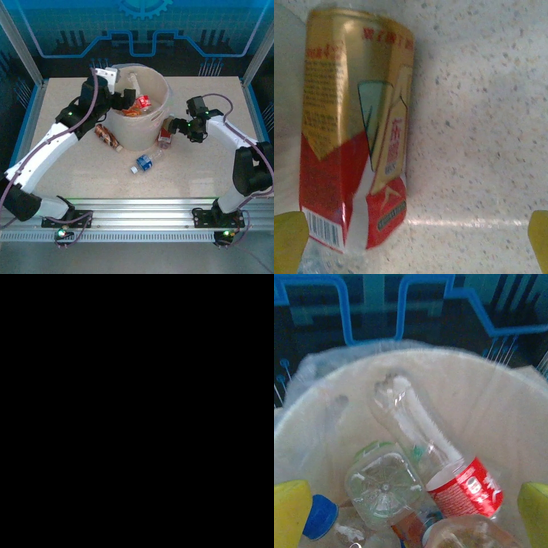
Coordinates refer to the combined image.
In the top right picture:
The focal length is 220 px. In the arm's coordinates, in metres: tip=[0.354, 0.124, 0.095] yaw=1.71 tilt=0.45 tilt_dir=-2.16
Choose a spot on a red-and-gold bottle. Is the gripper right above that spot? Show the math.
Red-and-gold bottle: pixel (353, 131)
Going straight down, the gripper lands at: (453, 167)
Offset right in the image ~ -0.042 m
Offset up in the image ~ 0.034 m
Image right, in the arm's axes = (cos(yaw), sin(yaw)) = (cos(1.71), sin(1.71)) = (-0.139, 0.990)
Image up, in the arm's axes = (-sin(yaw), cos(yaw)) = (-0.990, -0.139)
Move = offset right * image right + offset up * image up = -0.042 * (-0.139, 0.990) + 0.034 * (-0.990, -0.139) = (-0.028, -0.046) m
Target = tip + move = (0.354, 0.124) + (-0.028, -0.046) = (0.326, 0.078) m
Length of the move = sqrt((-0.028)**2 + (-0.046)**2) = 0.054 m
Lined up (within 0.02 m)? 0.054 >= 0.02, so no
